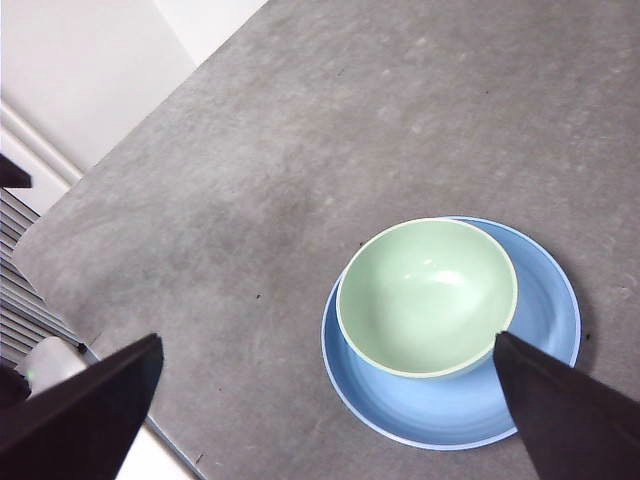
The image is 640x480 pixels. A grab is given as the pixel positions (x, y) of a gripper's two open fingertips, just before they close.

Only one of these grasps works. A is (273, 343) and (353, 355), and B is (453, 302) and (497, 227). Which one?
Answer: B

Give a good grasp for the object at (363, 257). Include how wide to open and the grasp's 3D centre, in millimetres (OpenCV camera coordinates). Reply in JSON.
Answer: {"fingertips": [[325, 313], [410, 315]], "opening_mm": 76, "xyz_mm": [32, 64, 381]}

